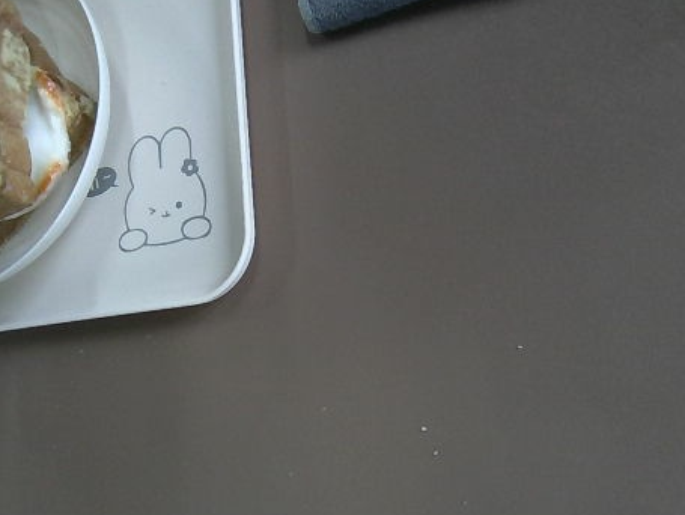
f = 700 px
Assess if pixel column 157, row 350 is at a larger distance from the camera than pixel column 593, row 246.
Yes
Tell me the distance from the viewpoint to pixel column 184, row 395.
35.7 centimetres
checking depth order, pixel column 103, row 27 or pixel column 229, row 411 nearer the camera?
Pixel column 229, row 411
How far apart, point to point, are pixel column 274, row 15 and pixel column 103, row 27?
11.4 centimetres
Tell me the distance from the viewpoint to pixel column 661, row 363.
27.6 centimetres
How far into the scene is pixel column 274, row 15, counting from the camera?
36.5 centimetres
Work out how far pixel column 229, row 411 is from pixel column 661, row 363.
19.8 centimetres
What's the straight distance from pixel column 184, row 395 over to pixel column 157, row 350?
3.0 centimetres
